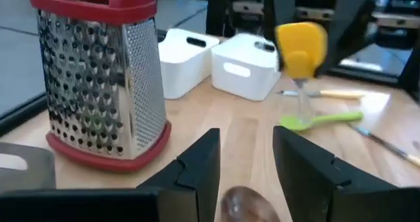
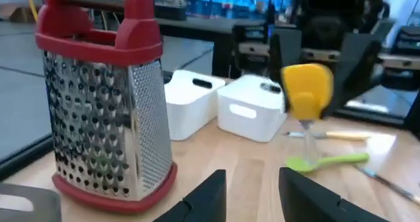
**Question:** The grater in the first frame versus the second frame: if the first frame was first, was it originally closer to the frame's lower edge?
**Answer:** no

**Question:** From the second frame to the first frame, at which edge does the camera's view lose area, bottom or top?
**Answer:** top

